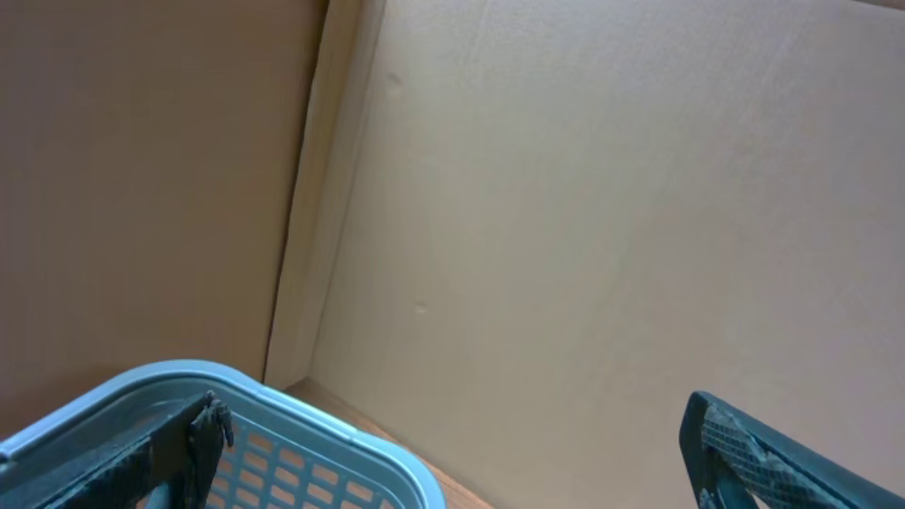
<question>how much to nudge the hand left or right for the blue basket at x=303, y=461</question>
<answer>14 cm to the left</answer>
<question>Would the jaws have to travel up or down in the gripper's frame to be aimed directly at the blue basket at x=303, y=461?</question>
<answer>down</answer>
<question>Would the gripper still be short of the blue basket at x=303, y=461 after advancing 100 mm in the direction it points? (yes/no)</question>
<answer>yes</answer>
